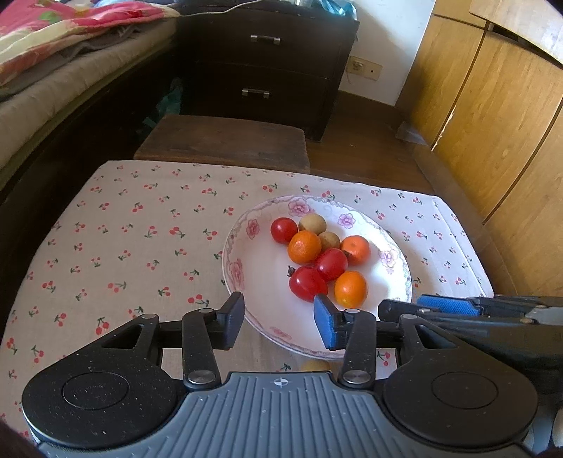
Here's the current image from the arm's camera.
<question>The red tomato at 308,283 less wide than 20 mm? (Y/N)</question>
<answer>N</answer>
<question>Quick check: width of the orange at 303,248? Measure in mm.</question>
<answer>30 mm</answer>
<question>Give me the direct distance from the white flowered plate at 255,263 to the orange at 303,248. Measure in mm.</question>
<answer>49 mm</answer>
